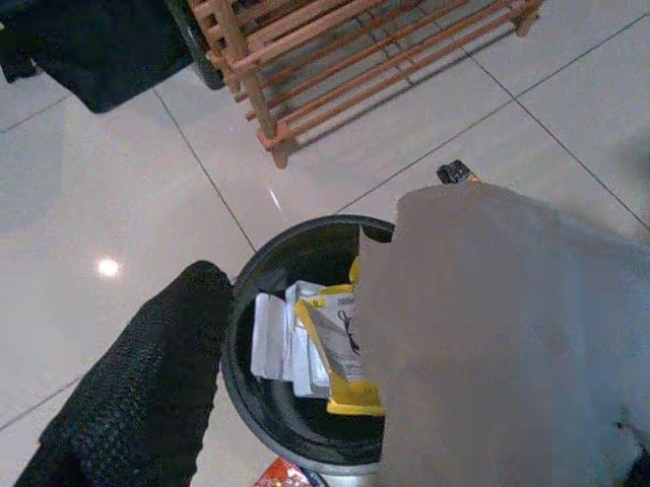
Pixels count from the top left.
depth of point (522, 78) relative to point (168, 425), how much more
I need it in centimeters. Round it. Point (522, 78) is 70 cm farther back.
What's the z-distance of point (157, 277) from the camera, in centimeters? Round it. Maybe 71 cm.
Measure how far point (289, 177) and point (168, 425) are from each other. I need it in centimeters. Round it. Around 70 cm, point to point.
Quick one: depth of point (318, 156), in centimeters? Round it. Looks like 75 cm.
